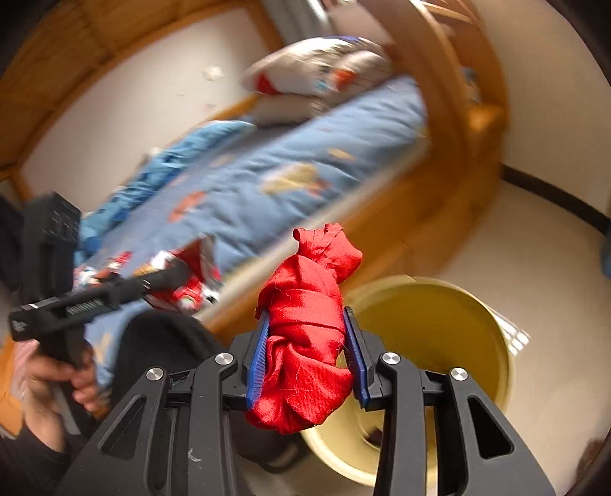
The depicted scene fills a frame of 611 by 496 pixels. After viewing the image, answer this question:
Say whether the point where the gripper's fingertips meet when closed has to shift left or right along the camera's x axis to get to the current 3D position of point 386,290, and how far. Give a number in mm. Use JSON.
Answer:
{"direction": "right", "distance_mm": 119}

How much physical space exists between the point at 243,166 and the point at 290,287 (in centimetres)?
53.5

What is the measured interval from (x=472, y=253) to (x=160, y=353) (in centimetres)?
78.1

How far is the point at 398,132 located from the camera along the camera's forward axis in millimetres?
371

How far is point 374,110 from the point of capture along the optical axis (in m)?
0.477

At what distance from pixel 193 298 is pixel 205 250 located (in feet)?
0.133

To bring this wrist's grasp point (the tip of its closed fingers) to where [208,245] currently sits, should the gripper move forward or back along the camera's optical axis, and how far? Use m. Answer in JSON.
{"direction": "forward", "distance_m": 0.047}

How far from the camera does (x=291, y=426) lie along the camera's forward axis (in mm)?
78

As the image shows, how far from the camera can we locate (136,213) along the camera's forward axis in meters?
0.999

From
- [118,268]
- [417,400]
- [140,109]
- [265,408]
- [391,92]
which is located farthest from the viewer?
[140,109]

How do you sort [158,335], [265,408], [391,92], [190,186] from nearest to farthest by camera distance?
[265,408] → [158,335] → [391,92] → [190,186]

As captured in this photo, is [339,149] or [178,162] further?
[178,162]

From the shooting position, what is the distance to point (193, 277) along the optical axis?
0.176 m

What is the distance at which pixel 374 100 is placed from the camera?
20.73 inches

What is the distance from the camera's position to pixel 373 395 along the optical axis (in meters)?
0.063

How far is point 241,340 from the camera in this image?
9.1cm

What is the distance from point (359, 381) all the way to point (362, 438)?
1.491 ft

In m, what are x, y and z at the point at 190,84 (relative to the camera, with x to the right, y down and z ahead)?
(-0.743, -1.115, 1.084)

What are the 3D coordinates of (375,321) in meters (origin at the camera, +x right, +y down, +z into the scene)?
(0.115, 0.106, 0.360)

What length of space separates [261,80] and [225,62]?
0.810 m

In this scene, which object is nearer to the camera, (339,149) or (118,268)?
(339,149)

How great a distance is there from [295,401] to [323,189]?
1.044ft

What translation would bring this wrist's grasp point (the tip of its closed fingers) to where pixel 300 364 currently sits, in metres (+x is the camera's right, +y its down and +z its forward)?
(-0.003, 0.006, -0.044)

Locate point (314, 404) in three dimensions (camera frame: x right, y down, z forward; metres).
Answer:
(0.004, 0.058, 0.078)

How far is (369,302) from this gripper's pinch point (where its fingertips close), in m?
0.228

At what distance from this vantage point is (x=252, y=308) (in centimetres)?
32.1

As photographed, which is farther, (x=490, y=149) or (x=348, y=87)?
(x=348, y=87)
